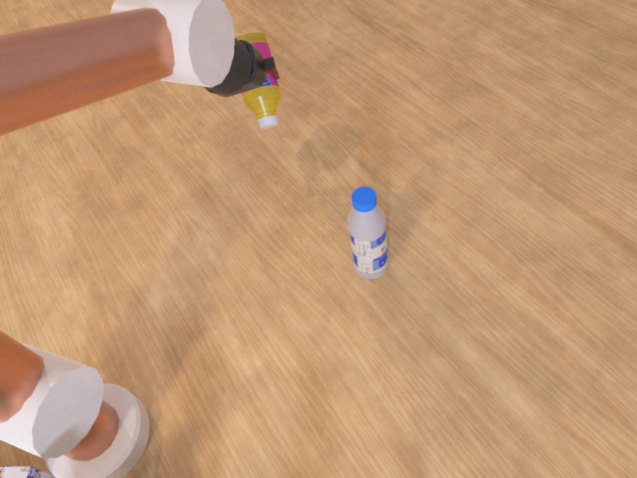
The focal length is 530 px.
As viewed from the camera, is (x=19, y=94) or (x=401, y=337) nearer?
(x=19, y=94)

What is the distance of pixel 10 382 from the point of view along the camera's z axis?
0.461m

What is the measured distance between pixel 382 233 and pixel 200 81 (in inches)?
11.23

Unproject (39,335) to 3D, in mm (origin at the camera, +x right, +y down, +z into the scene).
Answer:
(-405, 140, 764)

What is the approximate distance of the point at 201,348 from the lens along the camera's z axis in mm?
715

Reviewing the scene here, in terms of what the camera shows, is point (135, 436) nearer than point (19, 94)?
No

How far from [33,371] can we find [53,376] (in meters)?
0.018

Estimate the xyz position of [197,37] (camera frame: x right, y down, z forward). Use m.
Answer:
(-0.122, -0.202, 0.530)

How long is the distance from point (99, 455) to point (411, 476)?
14.15 inches

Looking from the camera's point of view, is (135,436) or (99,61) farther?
(135,436)

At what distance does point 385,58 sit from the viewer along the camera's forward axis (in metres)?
1.024

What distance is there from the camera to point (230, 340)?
28.20 inches

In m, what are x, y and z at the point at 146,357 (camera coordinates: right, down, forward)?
(-0.236, 0.162, 0.719)

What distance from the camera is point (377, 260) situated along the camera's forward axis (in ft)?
2.324

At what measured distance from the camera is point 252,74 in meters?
0.709

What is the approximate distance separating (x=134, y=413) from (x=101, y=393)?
9.3 centimetres

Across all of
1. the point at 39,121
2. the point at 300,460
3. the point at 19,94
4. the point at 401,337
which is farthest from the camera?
the point at 401,337

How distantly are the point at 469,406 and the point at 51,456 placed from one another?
1.479ft

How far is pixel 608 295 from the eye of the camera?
0.679 m

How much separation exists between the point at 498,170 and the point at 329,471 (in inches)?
20.10

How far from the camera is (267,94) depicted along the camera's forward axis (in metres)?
0.817

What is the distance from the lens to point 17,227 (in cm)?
89.7

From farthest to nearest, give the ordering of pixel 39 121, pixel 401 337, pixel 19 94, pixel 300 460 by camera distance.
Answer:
pixel 401 337 → pixel 300 460 → pixel 39 121 → pixel 19 94
